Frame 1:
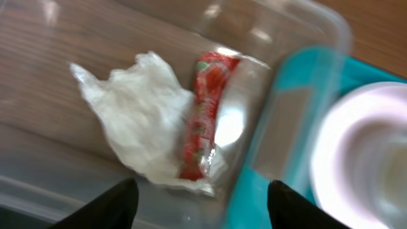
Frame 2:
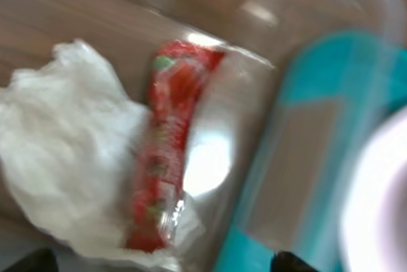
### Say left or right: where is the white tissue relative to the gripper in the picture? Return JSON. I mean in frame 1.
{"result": "left"}

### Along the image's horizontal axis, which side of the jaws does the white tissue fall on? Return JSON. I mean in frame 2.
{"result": "left"}

